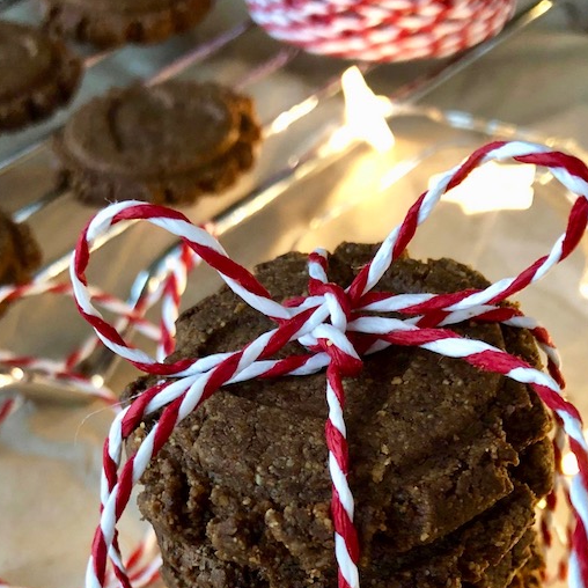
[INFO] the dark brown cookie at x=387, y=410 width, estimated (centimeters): 5.4
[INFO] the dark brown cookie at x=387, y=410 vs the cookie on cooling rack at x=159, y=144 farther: cookie on cooling rack
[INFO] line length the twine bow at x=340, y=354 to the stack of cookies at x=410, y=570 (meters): 0.036
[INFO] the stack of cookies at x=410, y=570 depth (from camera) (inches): 10.2
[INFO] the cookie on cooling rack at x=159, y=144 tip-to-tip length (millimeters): 52
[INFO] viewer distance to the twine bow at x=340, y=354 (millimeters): 247
